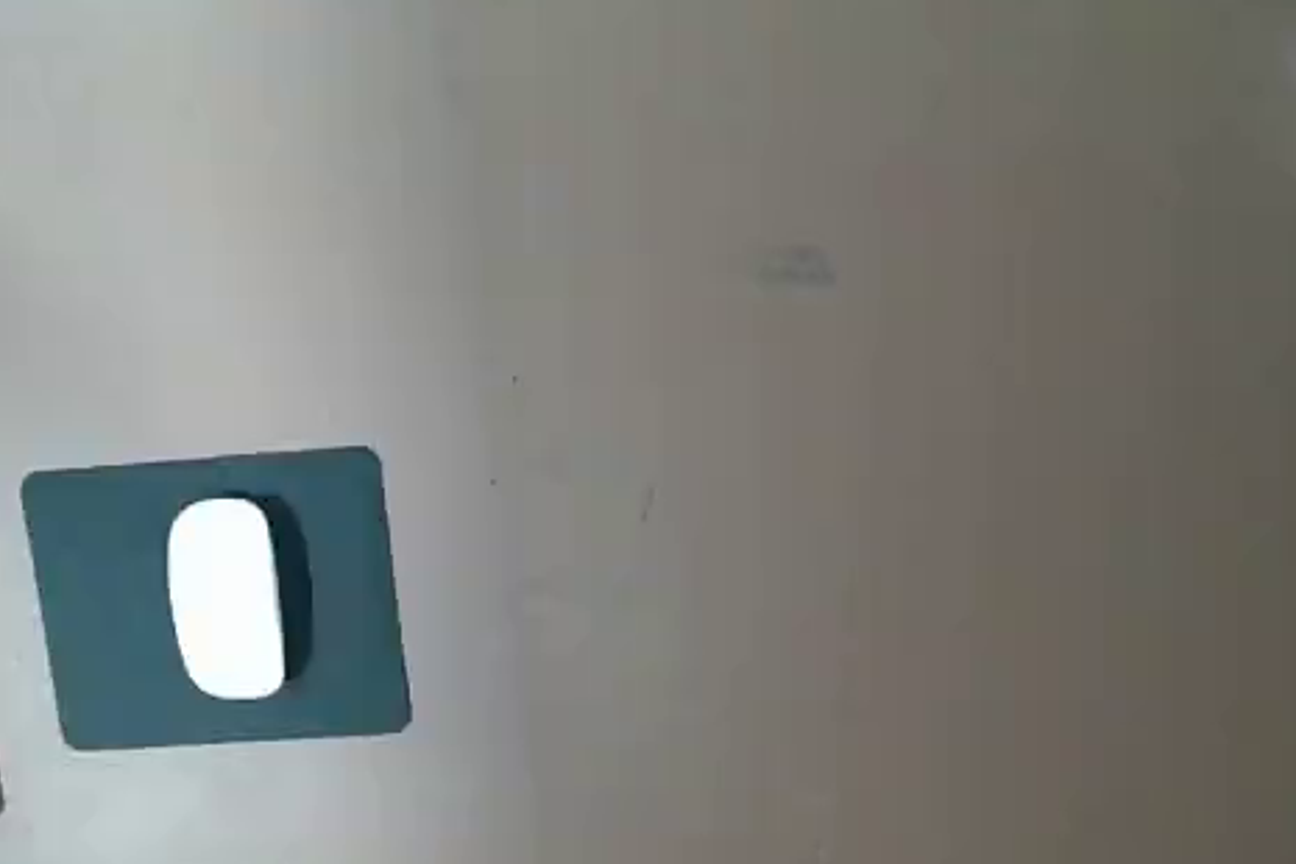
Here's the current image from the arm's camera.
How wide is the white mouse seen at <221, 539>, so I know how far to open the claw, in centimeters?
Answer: Around 6.3 cm.
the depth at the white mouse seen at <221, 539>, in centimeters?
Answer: Around 59.1 cm.
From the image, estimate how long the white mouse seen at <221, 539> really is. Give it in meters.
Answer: Around 0.111 m.
